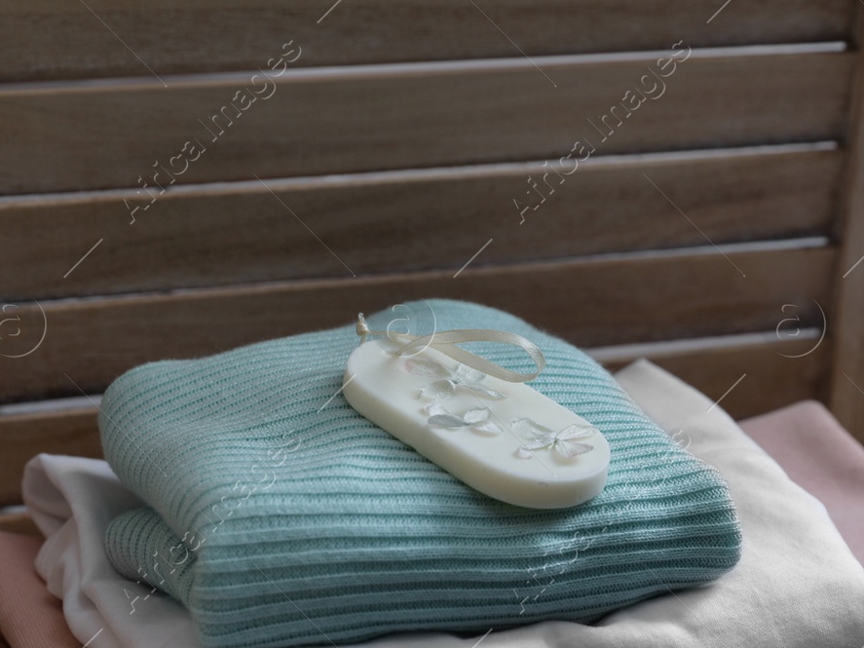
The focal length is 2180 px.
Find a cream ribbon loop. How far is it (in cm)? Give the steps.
Position in the image: (457, 351)
Edges: (356, 330), (543, 361)
Size in the image = sqrt((543 - 356)^2 + (361 - 330)^2) = 190 px
Real size ≈ 6.5 cm
Distance = focal length * real size / size in the image = 2180 * 6.5 / 190 = 74.6 cm
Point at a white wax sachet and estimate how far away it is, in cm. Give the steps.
Position in the image: (475, 415)
Edges: (354, 350), (603, 483)
Size in the image = sqrt((603 - 354)^2 + (483 - 350)^2) = 282 px
Real size ≈ 9.2 cm
Distance = focal length * real size / size in the image = 2180 * 9.2 / 282 = 71.1 cm
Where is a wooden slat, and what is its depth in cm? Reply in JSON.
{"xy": [377, 119], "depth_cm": 84.4}
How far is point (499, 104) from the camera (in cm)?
86.0
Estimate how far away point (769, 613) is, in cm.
70.3
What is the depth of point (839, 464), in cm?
86.9
